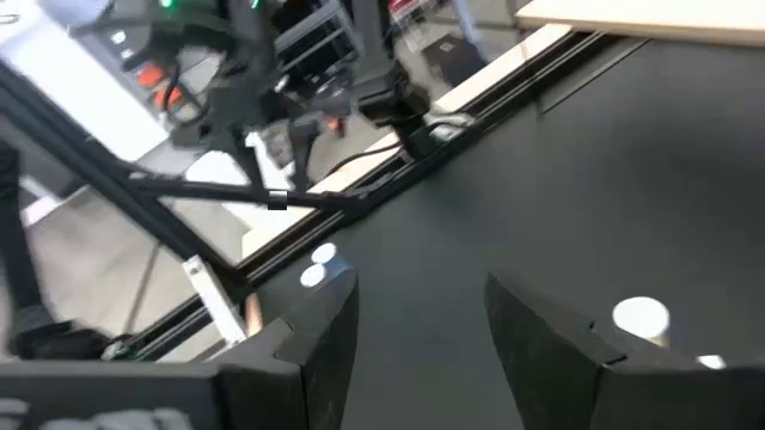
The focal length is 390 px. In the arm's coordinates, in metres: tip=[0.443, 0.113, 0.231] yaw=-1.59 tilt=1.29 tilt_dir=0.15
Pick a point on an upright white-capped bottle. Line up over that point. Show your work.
Upright white-capped bottle: at (642, 315)
Going straight down, the gripper lands: below the picture
Offset right in the picture ≈ 0.071 m
Offset up in the picture ≈ 0.076 m
Picture right, in the arm's axes = (cos(yaw), sin(yaw)) = (cos(-1.59), sin(-1.59)) = (-0.019, -1.000)
Picture up, in the arm's axes = (-sin(yaw), cos(yaw)) = (1.000, -0.019)
Move = offset right × picture right + offset up × picture up = 0.071 × (-0.019, -1.000) + 0.076 × (1.000, -0.019) = (0.075, -0.072) m
Target = tip + move = (0.443, 0.113) + (0.075, -0.072) = (0.518, 0.041) m
Distance to move = √(0.075² + (-0.072)²) = 0.104 m
Lined up to begin with (within 0.02 m)? 0.104 ≥ 0.02, so no
